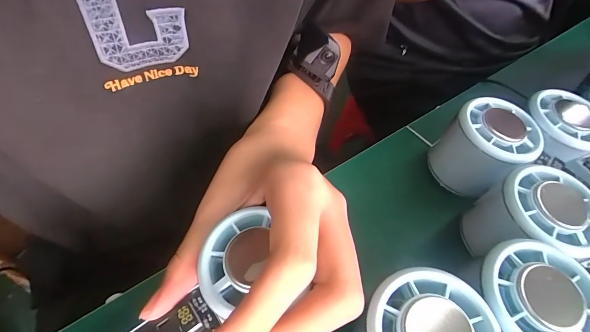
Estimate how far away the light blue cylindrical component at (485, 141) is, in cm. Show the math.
Endpoints: (434, 177), (529, 115)
Actual size: about 8.8 cm
Apparent size = sqrt((529 - 434)^2 + (177 - 115)^2) = 113 px
Focal length: about 320 px
Distance = focal length * actual size / apparent size = 320 * 8.8 / 113 = 24.9 cm
